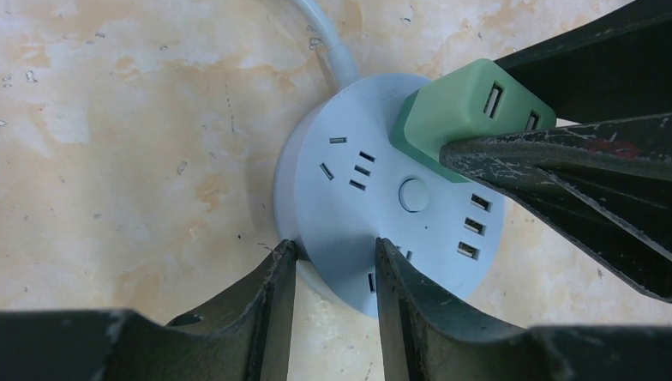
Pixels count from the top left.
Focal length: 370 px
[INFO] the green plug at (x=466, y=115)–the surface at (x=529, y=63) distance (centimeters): 2.6
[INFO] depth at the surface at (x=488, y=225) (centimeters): 17.2
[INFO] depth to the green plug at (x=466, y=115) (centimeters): 11.7
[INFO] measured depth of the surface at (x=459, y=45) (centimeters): 21.7
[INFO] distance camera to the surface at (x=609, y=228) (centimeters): 11.3
